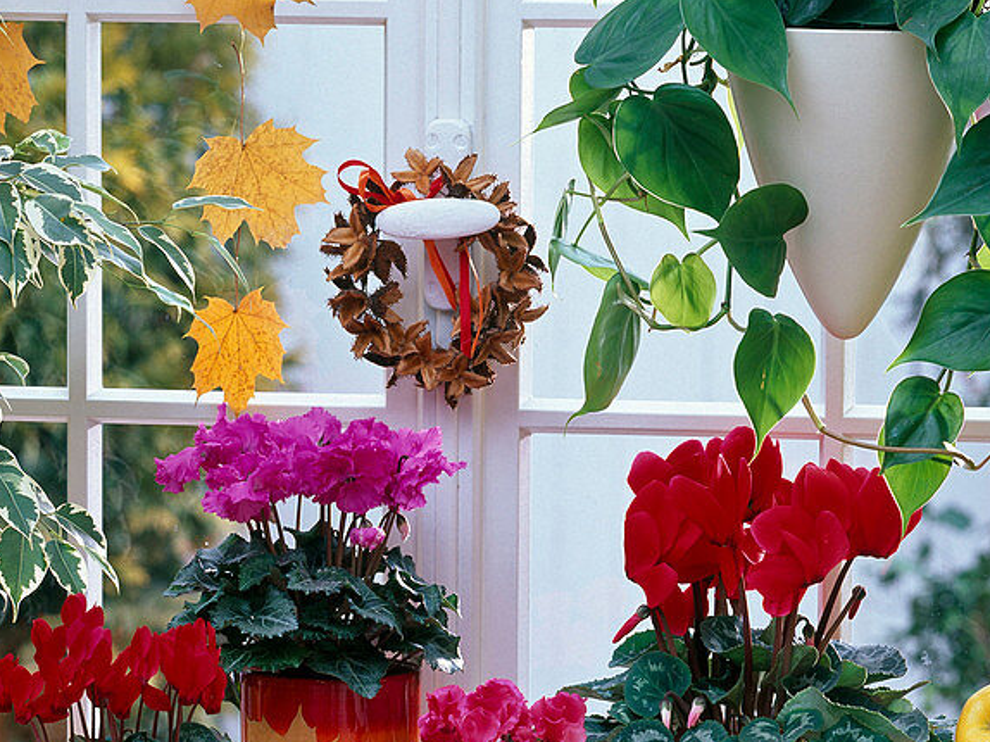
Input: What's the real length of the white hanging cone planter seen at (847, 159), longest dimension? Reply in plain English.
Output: The length of the white hanging cone planter seen at (847, 159) is about 22 cm.
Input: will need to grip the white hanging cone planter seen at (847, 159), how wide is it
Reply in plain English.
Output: Side to side, the width of the white hanging cone planter seen at (847, 159) is about 14 cm.
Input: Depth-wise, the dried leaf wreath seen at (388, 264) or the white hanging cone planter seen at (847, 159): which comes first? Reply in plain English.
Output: Looking at the dried leaf wreath seen at (388, 264) and the white hanging cone planter seen at (847, 159), what sits nearer the lens is the white hanging cone planter.
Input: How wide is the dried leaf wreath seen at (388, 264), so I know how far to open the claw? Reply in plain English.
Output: For the dried leaf wreath seen at (388, 264), the width is 18 cm.
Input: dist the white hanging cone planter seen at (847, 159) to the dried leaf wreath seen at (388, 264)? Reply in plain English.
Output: The vector from the white hanging cone planter seen at (847, 159) to the dried leaf wreath seen at (388, 264) has a length of 47 cm.
